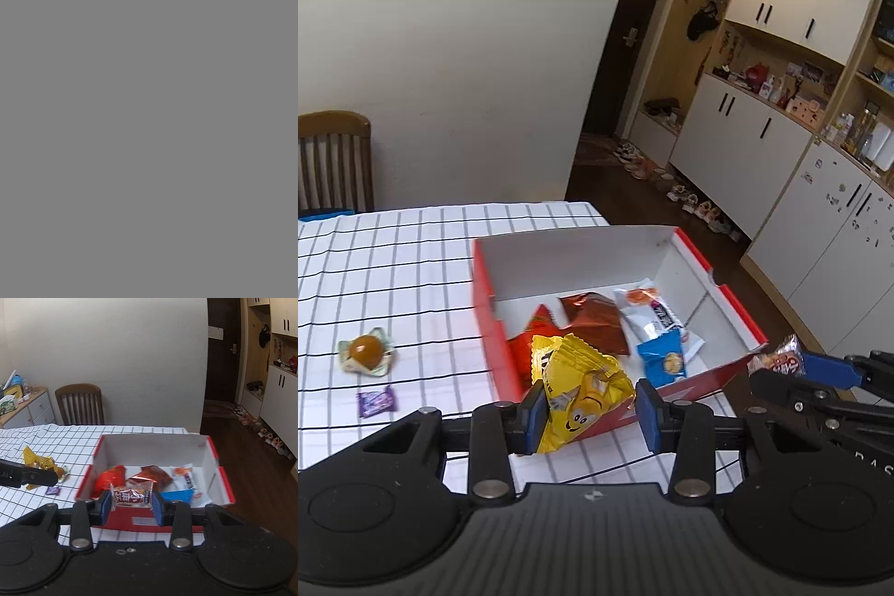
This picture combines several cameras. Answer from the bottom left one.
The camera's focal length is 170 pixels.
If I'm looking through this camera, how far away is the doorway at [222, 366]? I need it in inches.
Around 94.4 in
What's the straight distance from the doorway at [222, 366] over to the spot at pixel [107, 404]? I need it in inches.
Around 84.4 in
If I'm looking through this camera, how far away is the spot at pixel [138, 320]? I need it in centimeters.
Around 91.2 cm
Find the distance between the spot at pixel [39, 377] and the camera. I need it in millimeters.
Around 1108 mm
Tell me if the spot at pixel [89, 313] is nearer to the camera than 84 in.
Yes
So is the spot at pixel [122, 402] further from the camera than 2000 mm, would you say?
No
